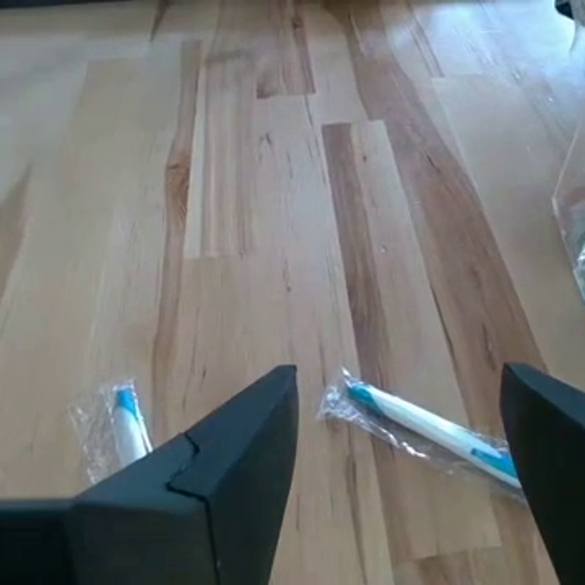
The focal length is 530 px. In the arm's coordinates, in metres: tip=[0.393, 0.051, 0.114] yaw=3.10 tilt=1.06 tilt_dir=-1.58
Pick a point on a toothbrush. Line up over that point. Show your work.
Toothbrush: at (424, 423)
Going straight down, the gripper lands at: (399, 547)
Gap right in the image ≈ 0.013 m
Gap up in the image ≈ 0.048 m
Image right, in the arm's axes = (cos(yaw), sin(yaw)) = (cos(3.10), sin(3.10)) = (-0.999, 0.042)
Image up, in the arm's axes = (-sin(yaw), cos(yaw)) = (-0.042, -0.999)
Move = gap right × image right + gap up × image up = 0.013 × (-0.999, 0.042) + 0.048 × (-0.042, -0.999) = (-0.015, -0.047) m
Goal = tip + move = (0.393, 0.051) + (-0.015, -0.047) = (0.378, 0.004) m
Distance to move = √((-0.015)² + (-0.047)²) = 0.049 m
Lined up before the move (within 0.02 m)? 0.049 ≥ 0.02, so no
